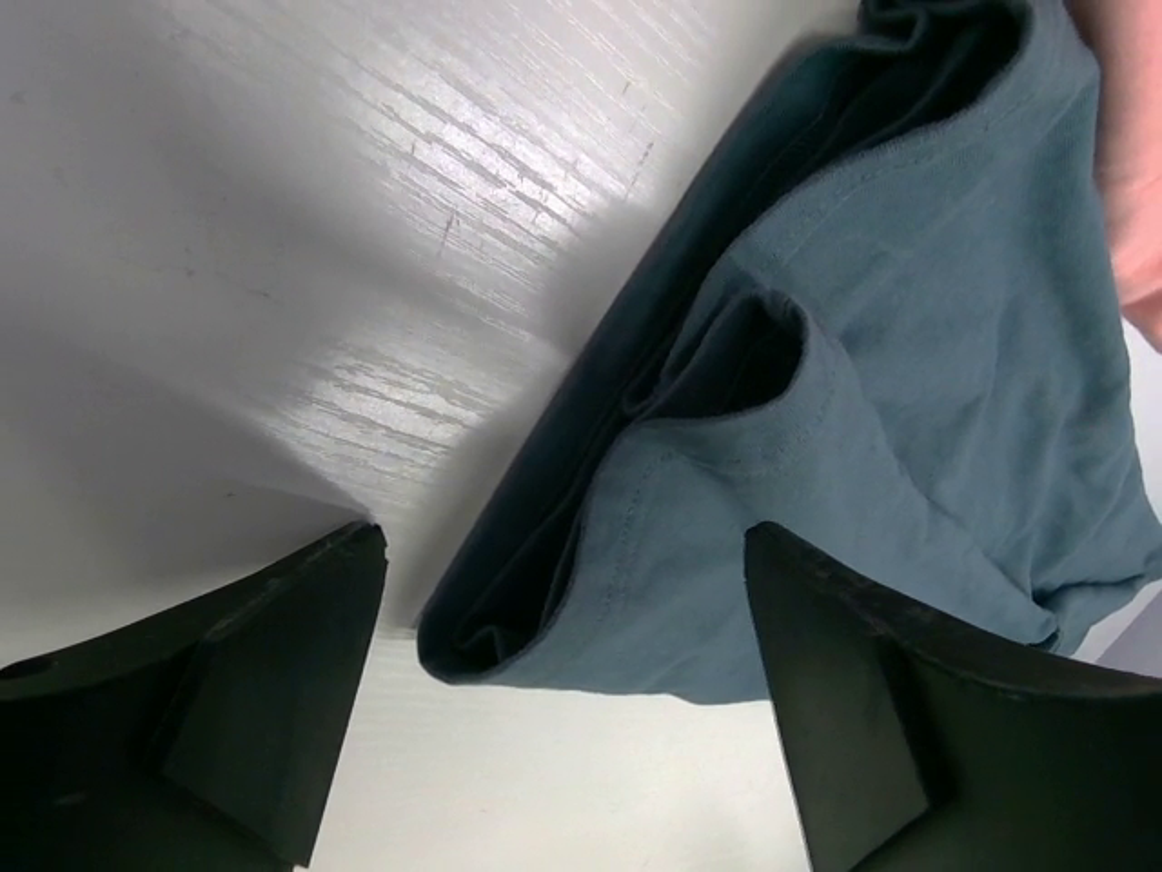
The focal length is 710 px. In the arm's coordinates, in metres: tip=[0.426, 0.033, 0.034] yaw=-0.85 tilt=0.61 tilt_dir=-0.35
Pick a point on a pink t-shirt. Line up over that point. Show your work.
Pink t-shirt: pixel (1119, 40)
Going straight down, the gripper lands at: (514, 474)
Error right in the image ≈ 0.149 m
Error up in the image ≈ 0.081 m
Image right, in the arm's axes = (cos(yaw), sin(yaw)) = (cos(-0.85), sin(-0.85)) = (0.660, -0.751)
Image up, in the arm's axes = (-sin(yaw), cos(yaw)) = (0.751, 0.660)
Move = error right × image right + error up × image up = 0.149 × (0.660, -0.751) + 0.081 × (0.751, 0.660) = (0.159, -0.058) m
Goal = tip + move = (0.426, 0.033) + (0.159, -0.058) = (0.585, -0.025) m
Length of the move = √(0.159² + (-0.058)²) = 0.169 m
Lined up to begin with (within 0.02 m)? 0.169 ≥ 0.02, so no
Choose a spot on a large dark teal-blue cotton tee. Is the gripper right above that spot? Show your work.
Large dark teal-blue cotton tee: pixel (950, 464)
Going straight down, the gripper lands at: (514, 474)
Error right in the image ≈ 0.164 m
Error up in the image ≈ -0.052 m
Image right, in the arm's axes = (cos(yaw), sin(yaw)) = (cos(-0.85), sin(-0.85)) = (0.660, -0.751)
Image up, in the arm's axes = (-sin(yaw), cos(yaw)) = (0.751, 0.660)
Move = error right × image right + error up × image up = 0.164 × (0.660, -0.751) + (-0.052) × (0.751, 0.660) = (0.069, -0.157) m
Goal = tip + move = (0.426, 0.033) + (0.069, -0.157) = (0.495, -0.124) m
Length of the move = √(0.069² + (-0.157)²) = 0.171 m
Lined up (within 0.02 m)? 0.171 ≥ 0.02, so no
